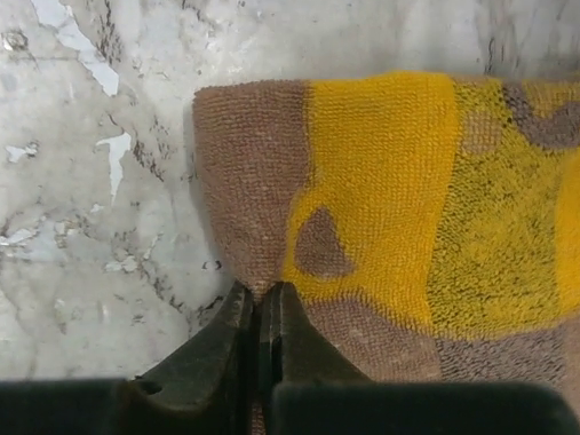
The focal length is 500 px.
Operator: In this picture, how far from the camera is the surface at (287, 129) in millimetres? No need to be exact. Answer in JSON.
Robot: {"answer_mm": 141}
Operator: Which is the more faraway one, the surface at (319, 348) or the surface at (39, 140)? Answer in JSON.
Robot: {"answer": "surface at (39, 140)"}
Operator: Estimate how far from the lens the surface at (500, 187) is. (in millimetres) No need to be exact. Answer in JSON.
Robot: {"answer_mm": 155}
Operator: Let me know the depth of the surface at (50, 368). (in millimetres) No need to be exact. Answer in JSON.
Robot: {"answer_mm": 145}
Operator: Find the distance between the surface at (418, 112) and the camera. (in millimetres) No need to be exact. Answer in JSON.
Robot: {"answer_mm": 143}
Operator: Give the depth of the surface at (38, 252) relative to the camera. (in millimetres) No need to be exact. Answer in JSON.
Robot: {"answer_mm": 141}
